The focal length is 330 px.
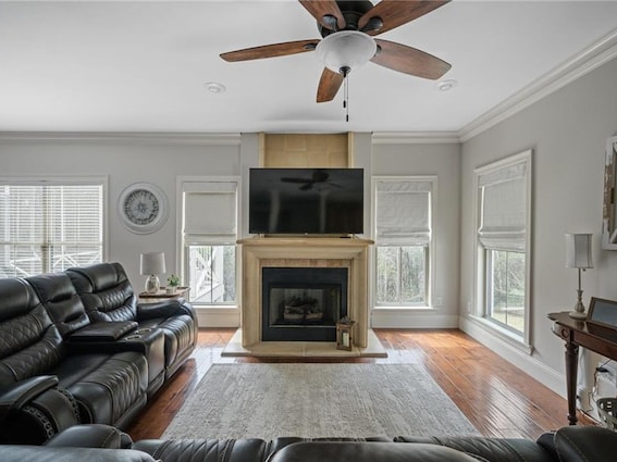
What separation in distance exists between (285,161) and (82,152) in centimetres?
301

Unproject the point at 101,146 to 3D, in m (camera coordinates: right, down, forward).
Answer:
(-3.03, -1.25, 4.80)

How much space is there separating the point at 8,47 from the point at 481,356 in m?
5.32

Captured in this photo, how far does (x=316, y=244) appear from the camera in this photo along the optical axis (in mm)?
3981

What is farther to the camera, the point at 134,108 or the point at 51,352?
the point at 134,108

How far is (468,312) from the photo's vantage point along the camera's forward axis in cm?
456

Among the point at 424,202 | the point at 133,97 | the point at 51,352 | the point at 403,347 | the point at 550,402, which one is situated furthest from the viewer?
the point at 424,202

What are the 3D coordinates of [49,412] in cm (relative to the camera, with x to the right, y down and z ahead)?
(-125, 88, 158)

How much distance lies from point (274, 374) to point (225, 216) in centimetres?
242

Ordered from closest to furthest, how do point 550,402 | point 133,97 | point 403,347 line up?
point 550,402 < point 133,97 < point 403,347

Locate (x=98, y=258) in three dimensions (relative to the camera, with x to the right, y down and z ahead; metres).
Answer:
(-3.13, 0.40, 4.87)

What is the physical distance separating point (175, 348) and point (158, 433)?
788 millimetres

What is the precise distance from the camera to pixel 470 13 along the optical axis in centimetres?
211

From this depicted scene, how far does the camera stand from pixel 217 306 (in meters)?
4.86

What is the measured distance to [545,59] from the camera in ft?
8.79

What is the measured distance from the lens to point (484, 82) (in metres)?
3.10

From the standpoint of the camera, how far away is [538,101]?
323cm

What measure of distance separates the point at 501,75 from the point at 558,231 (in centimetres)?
149

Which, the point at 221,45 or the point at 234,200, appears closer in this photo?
the point at 221,45

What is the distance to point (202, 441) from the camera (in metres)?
1.29

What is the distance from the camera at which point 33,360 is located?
6.81ft

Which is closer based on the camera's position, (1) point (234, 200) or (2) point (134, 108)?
(2) point (134, 108)

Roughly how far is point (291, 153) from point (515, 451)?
4.07m
